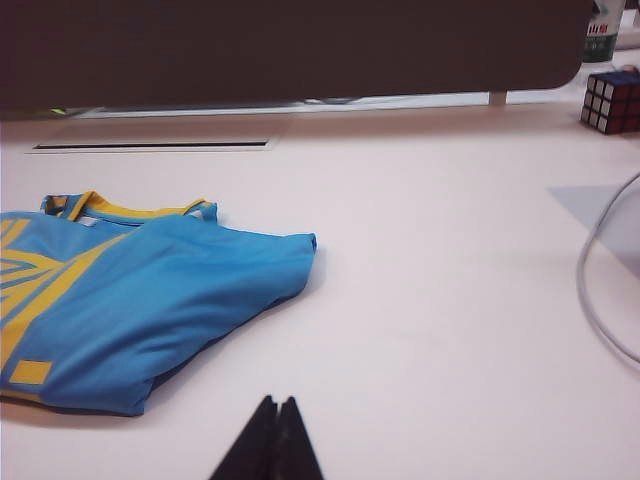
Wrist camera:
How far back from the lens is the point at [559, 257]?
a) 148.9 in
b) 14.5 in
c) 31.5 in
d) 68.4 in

b

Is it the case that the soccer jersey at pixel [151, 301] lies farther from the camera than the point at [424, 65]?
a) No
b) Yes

a

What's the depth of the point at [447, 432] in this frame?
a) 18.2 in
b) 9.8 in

b

